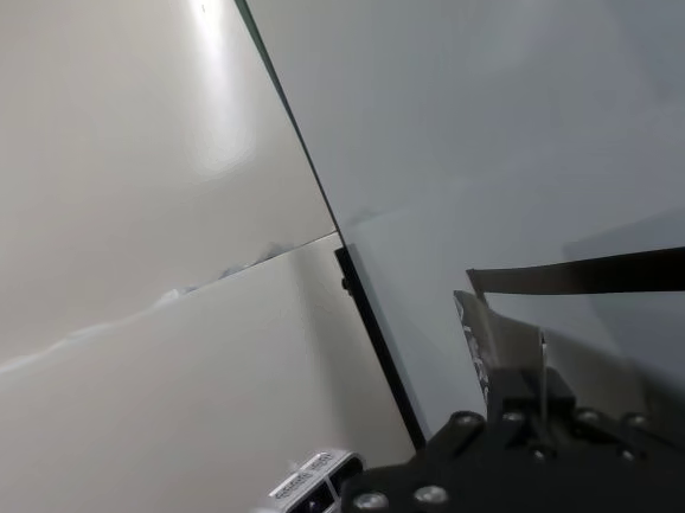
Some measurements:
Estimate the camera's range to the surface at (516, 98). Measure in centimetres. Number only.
32.9

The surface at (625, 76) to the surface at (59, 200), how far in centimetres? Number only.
111.6

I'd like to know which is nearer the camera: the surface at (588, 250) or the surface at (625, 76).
surface at (625, 76)

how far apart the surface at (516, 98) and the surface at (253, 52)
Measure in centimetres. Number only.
100.7

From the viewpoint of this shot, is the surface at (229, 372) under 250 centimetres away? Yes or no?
Yes.

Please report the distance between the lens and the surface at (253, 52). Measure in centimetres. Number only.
126.6

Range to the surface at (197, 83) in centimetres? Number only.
125.1

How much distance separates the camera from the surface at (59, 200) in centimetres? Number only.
120.8

